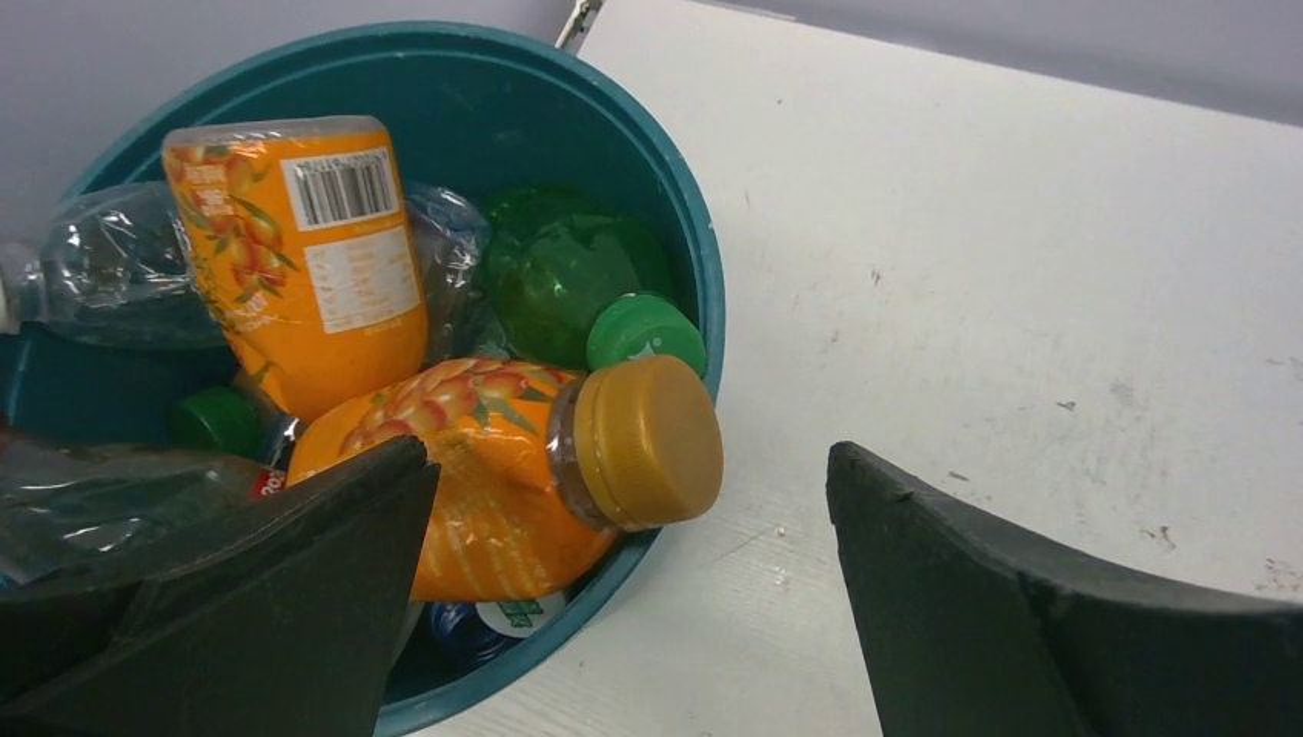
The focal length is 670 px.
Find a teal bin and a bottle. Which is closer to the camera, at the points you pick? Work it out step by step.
Teal bin: pixel (504, 115), depth ≈ 26.8 cm
Bottle: pixel (581, 456), depth ≈ 15.1 cm
Depths: 15.1 < 26.8
Closer: bottle
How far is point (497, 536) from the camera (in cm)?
16.0
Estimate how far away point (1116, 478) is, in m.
0.427
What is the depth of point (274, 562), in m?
0.087
